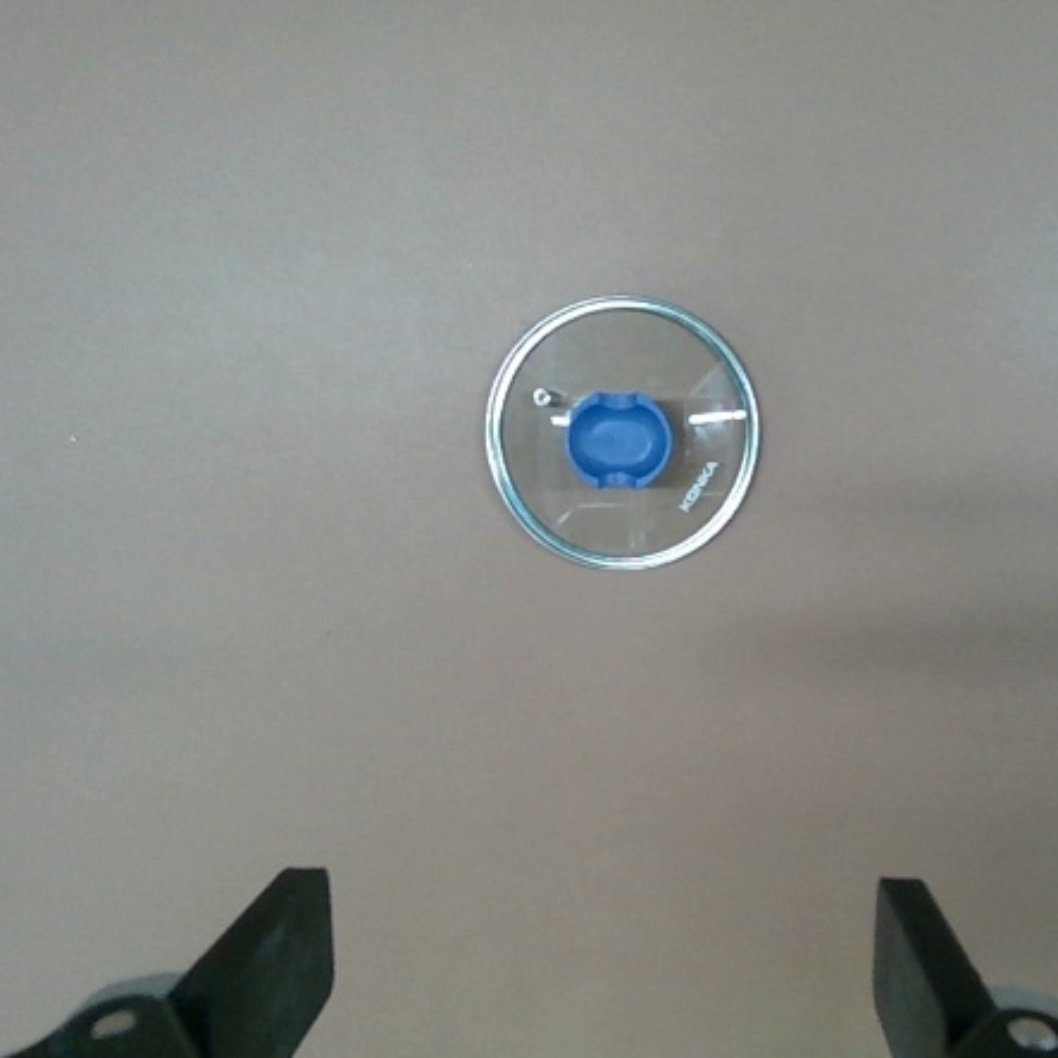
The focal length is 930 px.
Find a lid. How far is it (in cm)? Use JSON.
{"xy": [620, 415], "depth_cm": 54.1}
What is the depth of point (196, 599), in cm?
62.1
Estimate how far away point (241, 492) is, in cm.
60.5
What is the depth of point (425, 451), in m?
0.597
